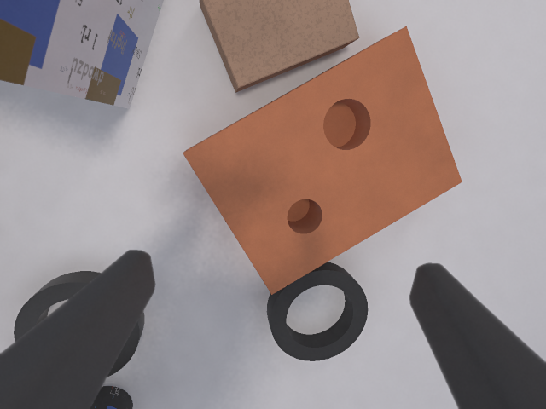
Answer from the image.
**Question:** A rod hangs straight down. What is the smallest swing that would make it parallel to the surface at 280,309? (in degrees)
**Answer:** 90 degrees

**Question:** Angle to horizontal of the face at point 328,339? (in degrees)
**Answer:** 89 degrees

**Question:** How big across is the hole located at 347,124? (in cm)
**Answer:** 4.4cm

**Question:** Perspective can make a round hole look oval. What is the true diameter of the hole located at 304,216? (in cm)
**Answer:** 3.4cm

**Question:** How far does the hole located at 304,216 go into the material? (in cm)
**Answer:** 4.3cm

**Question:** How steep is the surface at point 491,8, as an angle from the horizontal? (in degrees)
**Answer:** 0 degrees

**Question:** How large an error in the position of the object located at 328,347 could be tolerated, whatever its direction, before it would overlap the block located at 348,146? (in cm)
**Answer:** 1.1cm

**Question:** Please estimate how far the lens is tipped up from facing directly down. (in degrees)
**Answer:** 17 degrees

